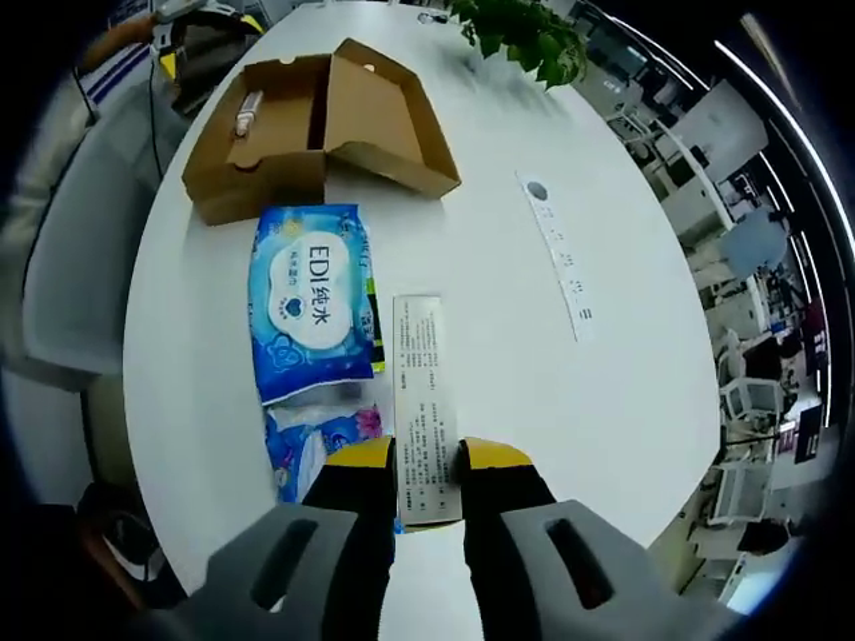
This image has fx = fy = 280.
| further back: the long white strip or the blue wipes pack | the long white strip |
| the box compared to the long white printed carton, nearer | the long white printed carton |
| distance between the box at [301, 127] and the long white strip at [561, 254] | 43 centimetres |
